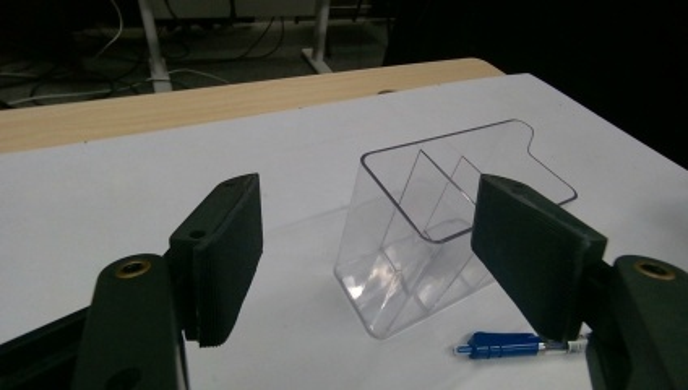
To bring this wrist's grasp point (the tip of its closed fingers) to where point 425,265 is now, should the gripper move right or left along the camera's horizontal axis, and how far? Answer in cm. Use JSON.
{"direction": "right", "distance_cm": 2.7}

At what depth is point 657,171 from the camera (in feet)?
1.341

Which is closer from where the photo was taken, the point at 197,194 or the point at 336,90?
the point at 197,194

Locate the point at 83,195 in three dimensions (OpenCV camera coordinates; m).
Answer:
(-0.192, 0.001, 0.259)

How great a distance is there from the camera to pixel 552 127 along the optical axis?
441mm

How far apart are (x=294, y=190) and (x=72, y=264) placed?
0.519 ft

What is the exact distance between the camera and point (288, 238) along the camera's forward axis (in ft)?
0.857

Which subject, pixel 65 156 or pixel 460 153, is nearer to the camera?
pixel 460 153

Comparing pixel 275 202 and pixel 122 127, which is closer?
pixel 275 202

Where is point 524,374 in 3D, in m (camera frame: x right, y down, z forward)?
(0.113, 0.112, 0.216)

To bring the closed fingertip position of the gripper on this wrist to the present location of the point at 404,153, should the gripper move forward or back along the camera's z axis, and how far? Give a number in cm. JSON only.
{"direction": "forward", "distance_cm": 8.3}

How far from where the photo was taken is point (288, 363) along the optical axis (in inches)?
7.89

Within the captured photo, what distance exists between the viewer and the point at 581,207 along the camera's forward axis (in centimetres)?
33.9

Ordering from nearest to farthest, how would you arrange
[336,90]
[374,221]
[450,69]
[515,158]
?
1. [374,221]
2. [515,158]
3. [336,90]
4. [450,69]

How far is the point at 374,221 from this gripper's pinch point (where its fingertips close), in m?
0.069

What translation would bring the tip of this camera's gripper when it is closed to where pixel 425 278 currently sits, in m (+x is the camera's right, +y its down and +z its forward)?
(0.030, 0.034, 0.058)

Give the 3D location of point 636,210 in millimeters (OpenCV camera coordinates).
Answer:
(296, 16, 349)

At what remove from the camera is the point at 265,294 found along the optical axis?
22.7 centimetres

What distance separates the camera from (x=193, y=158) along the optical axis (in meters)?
0.303

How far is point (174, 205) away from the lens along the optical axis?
10.45 inches

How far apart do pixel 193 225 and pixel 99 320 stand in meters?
0.026

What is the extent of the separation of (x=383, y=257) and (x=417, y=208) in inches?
1.86

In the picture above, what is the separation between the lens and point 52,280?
0.696ft

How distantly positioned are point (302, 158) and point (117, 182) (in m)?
0.150

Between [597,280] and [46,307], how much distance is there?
262mm

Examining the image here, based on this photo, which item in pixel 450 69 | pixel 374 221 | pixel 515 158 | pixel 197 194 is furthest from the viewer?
pixel 450 69

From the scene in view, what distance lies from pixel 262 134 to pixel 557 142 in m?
0.344
